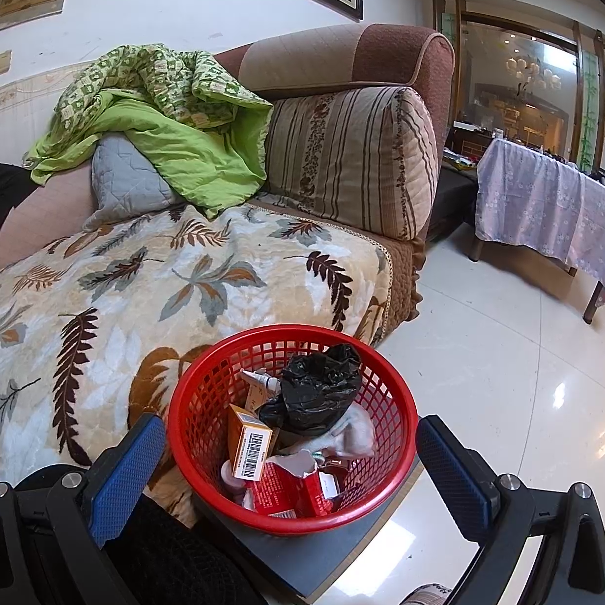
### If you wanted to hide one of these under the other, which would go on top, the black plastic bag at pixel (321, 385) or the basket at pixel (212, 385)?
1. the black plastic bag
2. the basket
2

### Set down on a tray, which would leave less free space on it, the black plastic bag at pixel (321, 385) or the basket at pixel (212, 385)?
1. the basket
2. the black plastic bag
1

